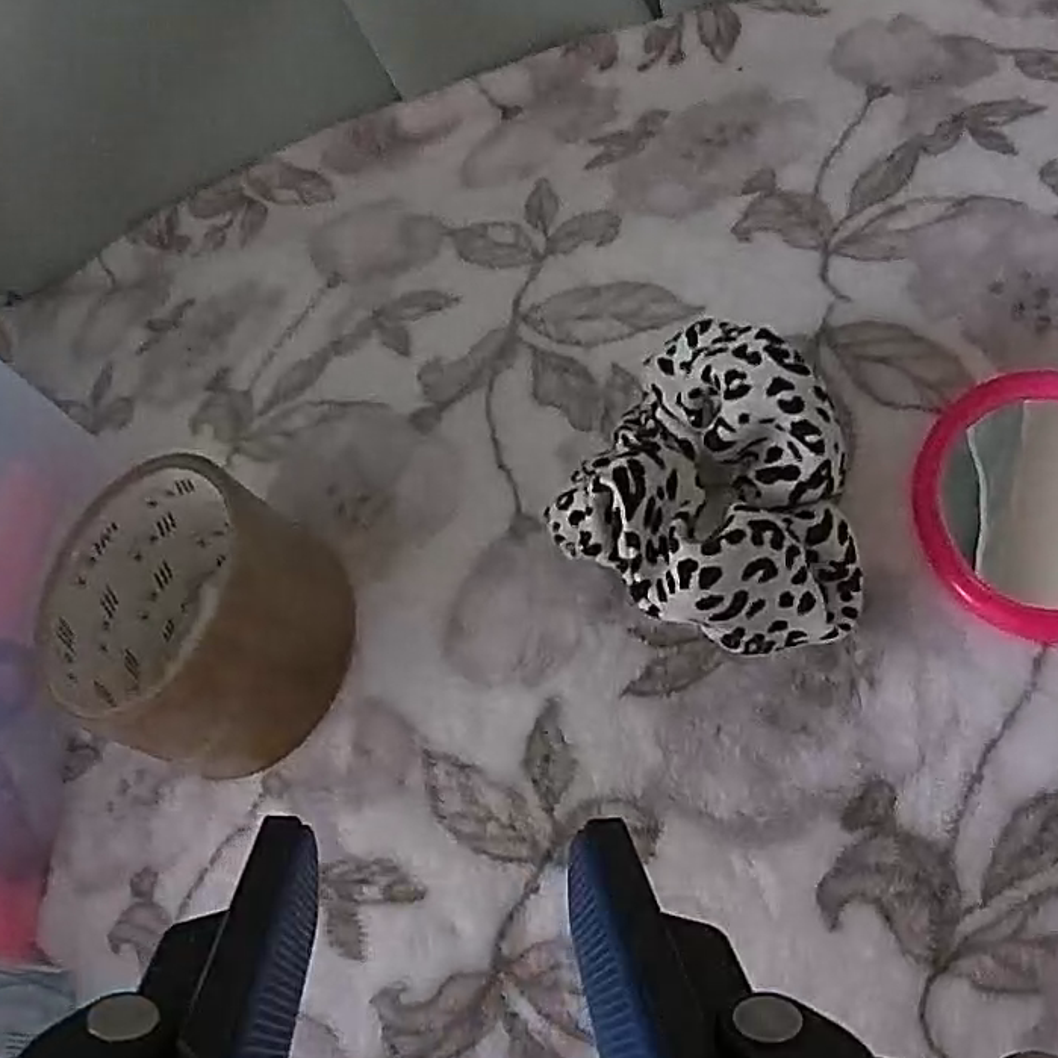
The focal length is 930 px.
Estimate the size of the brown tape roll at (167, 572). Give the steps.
True span ≈ 7.8 cm
Edge pixels: (111, 739), (276, 513)
Span in pixels = √((276 - 111)² + (739 - 513)²) = 280 px
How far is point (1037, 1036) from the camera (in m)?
0.145
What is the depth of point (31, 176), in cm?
39.6
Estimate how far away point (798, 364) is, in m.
0.183
